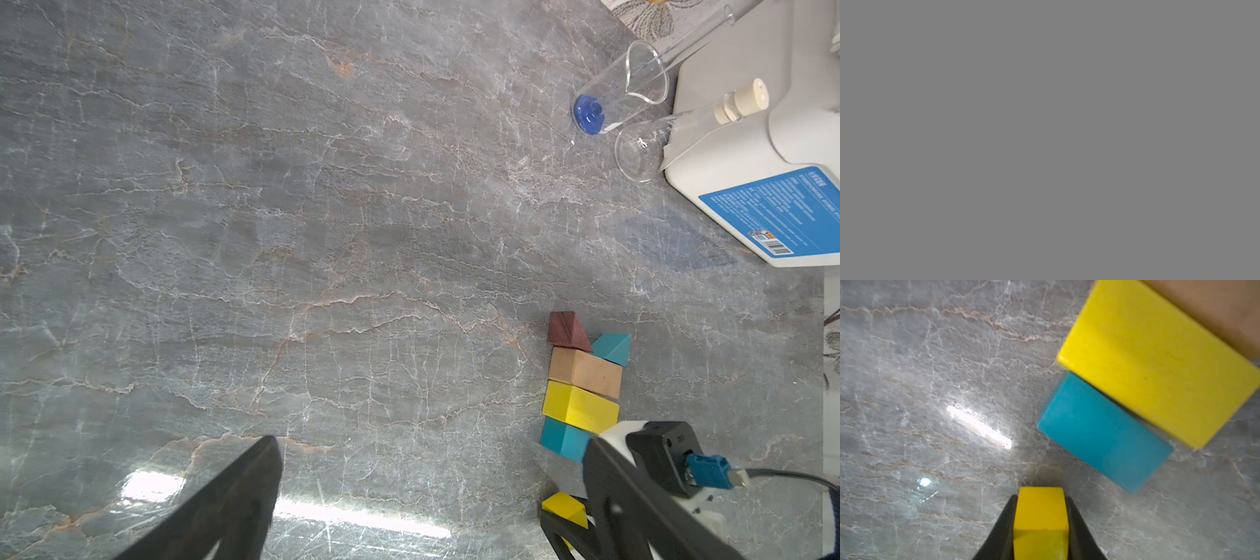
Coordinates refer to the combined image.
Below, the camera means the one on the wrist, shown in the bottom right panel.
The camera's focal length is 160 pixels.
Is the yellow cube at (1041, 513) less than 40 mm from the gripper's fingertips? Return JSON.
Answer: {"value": true}
